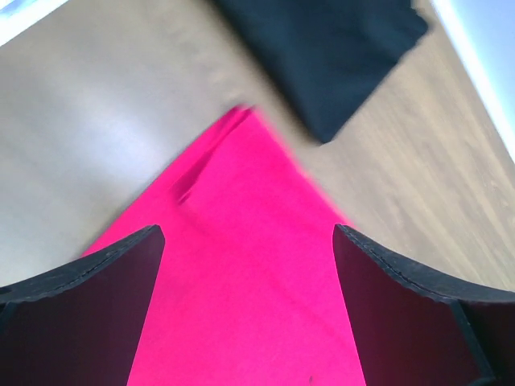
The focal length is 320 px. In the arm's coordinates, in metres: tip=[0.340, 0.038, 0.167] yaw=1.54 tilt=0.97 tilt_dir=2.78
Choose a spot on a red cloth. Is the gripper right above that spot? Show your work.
Red cloth: pixel (247, 309)
Going straight down, the gripper lands at: (182, 216)
Gap right in the image ~ 0.067 m
Gap up in the image ~ -0.097 m
Image right, in the arm's axes = (cos(yaw), sin(yaw)) = (cos(1.54), sin(1.54)) = (0.031, 1.000)
Image up, in the arm's axes = (-sin(yaw), cos(yaw)) = (-1.000, 0.031)
Move = gap right * image right + gap up * image up = 0.067 * (0.031, 1.000) + (-0.097) * (-1.000, 0.031) = (0.099, 0.064) m
Target = tip + move = (0.340, 0.038) + (0.099, 0.064) = (0.439, 0.102) m
Distance to move = sqrt(0.099**2 + 0.064**2) = 0.118 m
Lined up (within 0.02 m)? 0.118 >= 0.02, so no
